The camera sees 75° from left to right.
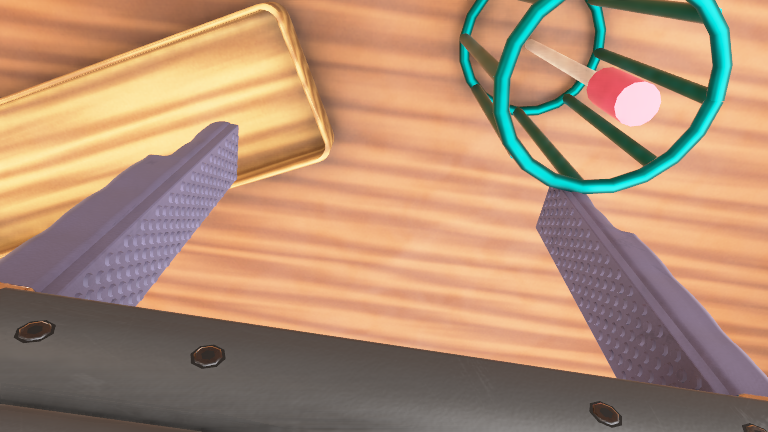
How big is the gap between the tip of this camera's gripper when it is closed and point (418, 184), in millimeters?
118

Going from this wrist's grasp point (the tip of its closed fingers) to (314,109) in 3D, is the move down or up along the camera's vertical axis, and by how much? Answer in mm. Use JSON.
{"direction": "up", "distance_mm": 44}

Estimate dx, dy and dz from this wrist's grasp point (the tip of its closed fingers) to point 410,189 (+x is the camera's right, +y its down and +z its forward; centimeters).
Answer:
(1.4, -0.1, 11.8)

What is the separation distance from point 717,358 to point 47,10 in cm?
35.1

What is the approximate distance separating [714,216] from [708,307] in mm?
75

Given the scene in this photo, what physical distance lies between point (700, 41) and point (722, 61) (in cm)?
13.6

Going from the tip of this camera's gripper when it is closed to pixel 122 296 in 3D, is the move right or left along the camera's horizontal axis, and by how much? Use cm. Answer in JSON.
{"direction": "left", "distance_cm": 6.7}

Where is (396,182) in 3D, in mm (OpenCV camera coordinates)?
(8, -22, 324)

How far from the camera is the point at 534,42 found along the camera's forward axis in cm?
27.1

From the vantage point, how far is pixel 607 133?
228 mm

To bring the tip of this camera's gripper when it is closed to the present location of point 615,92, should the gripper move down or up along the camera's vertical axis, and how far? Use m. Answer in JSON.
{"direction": "up", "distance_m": 0.023}

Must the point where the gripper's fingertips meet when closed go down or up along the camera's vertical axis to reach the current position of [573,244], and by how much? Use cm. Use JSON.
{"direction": "down", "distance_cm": 2.6}

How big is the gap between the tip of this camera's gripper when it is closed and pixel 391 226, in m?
0.132

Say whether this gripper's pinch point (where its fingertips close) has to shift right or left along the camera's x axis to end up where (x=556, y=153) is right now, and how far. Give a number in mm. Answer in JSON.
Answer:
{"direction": "right", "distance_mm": 73}

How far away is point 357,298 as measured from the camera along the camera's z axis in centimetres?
36.5

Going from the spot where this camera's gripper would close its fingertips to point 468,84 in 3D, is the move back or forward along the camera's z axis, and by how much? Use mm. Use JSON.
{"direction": "forward", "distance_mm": 83}

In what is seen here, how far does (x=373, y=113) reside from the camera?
304mm

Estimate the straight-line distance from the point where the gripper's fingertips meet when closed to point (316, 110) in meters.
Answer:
0.094

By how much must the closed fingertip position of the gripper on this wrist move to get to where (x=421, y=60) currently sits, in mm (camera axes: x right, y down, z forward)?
(18, -75, 82)

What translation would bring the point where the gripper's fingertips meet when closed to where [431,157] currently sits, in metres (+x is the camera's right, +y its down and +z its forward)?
(0.026, -0.021, 0.108)
